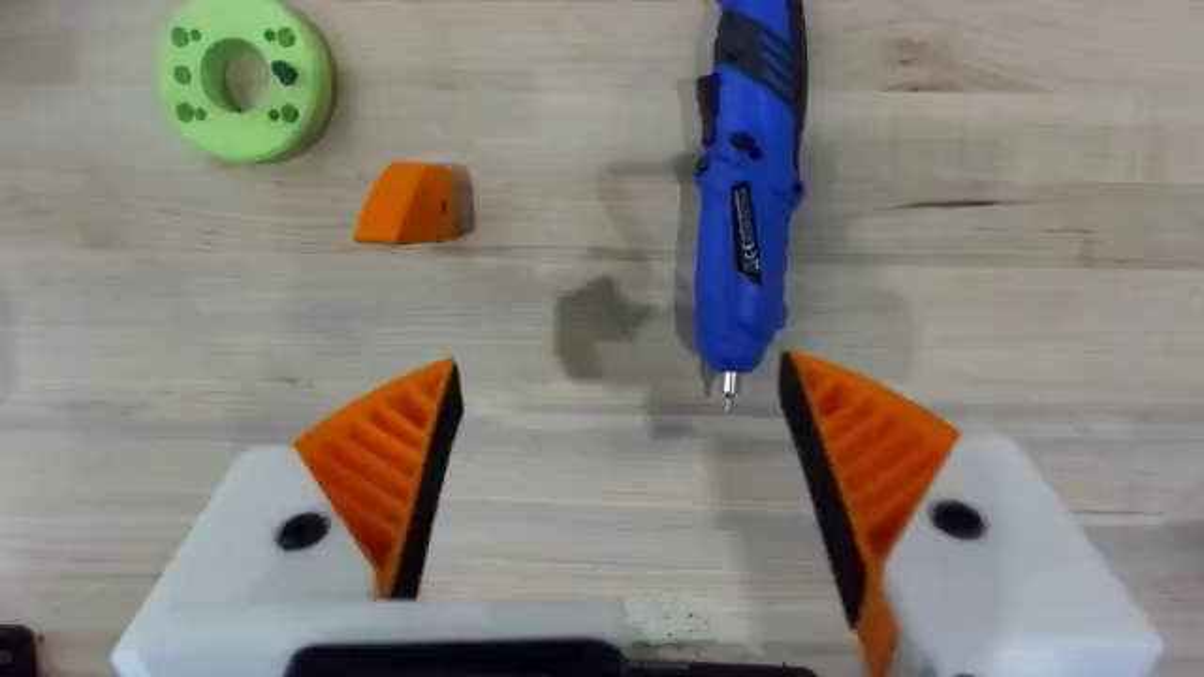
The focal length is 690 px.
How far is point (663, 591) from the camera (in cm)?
41.6
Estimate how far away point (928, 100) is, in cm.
36.2
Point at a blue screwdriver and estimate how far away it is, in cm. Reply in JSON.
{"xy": [755, 83], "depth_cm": 33.0}
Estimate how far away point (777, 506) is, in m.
0.403
